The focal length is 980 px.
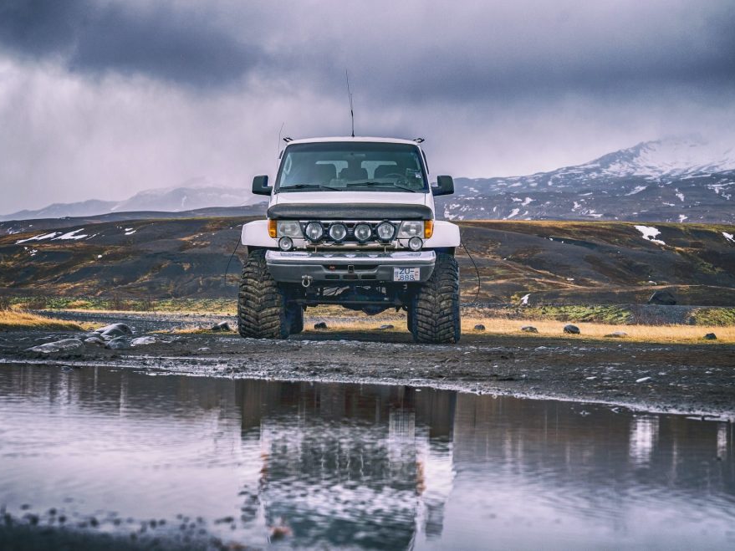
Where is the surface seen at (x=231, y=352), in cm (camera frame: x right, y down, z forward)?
(-226, 127, 1625)

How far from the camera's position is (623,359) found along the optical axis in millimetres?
15413

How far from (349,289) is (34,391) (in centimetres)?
826

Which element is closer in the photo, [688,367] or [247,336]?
[688,367]

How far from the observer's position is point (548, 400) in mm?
10746

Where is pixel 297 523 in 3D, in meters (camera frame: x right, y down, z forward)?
(-0.35, 1.22, 4.84)

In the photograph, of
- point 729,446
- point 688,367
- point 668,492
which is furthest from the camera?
point 688,367

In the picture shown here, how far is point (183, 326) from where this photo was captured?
3869 centimetres

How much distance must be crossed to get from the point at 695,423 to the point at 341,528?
5.22 metres

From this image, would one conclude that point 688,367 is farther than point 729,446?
Yes

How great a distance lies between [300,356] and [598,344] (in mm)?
8447

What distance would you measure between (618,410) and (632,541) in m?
5.37

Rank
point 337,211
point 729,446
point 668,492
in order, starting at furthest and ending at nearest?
point 337,211 → point 729,446 → point 668,492

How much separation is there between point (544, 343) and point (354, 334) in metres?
4.68

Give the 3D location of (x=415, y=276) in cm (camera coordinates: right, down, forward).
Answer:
(83, 1, 1679)

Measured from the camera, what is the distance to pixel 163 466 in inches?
251

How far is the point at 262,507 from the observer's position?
5.19 metres

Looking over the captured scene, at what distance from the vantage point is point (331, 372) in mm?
13417

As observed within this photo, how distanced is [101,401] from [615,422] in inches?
198

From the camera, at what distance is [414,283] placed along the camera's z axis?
17466mm

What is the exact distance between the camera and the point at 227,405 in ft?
32.0

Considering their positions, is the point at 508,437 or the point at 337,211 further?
the point at 337,211

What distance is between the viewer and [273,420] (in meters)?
8.65
